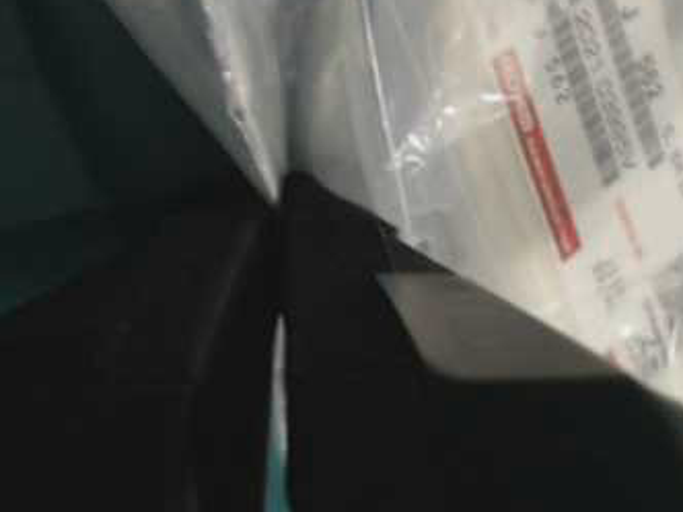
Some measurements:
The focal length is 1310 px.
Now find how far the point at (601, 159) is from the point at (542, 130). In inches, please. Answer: Approximately 0.4 inches.
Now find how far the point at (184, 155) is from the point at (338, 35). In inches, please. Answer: Approximately 1.0 inches.
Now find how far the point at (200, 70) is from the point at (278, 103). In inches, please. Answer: Approximately 0.4 inches.
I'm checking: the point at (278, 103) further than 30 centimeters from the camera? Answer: No.
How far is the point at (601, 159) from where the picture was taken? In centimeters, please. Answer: Approximately 18.2 centimeters.
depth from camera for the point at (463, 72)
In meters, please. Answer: Approximately 0.171 meters.
